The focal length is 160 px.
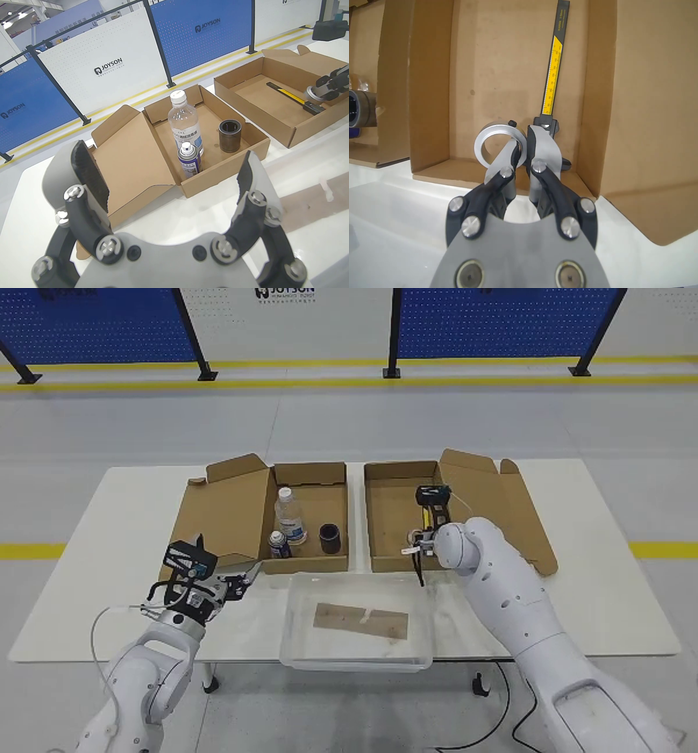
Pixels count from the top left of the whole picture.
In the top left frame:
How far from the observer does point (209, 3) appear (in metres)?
1.946

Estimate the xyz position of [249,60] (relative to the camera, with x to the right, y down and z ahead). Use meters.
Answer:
(1.117, -1.252, 2.322)

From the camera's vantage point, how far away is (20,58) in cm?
174.0

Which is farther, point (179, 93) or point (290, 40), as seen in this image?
point (290, 40)

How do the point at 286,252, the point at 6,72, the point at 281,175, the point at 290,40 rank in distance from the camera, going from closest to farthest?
the point at 286,252 < the point at 281,175 < the point at 6,72 < the point at 290,40

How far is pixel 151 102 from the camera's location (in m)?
2.218

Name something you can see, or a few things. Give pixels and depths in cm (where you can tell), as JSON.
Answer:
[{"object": "small spray can", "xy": [189, 161], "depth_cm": 30.8}, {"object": "clear bottle", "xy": [184, 123]}, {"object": "dark cylindrical bearing", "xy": [230, 135], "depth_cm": 35.8}]

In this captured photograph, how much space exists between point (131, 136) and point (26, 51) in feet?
7.715

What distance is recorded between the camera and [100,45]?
188.5cm

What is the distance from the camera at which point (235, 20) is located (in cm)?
216.6

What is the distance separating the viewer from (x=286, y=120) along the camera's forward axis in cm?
43.0

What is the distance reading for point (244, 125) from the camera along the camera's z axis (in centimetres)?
39.2

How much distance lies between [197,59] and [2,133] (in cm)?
318.9

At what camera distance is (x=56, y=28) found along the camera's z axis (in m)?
2.215

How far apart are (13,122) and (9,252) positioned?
264.3cm

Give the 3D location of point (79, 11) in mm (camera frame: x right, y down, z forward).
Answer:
(-1483, -2077, 2211)

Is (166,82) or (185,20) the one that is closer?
(185,20)

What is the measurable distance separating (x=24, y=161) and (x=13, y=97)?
0.918 m
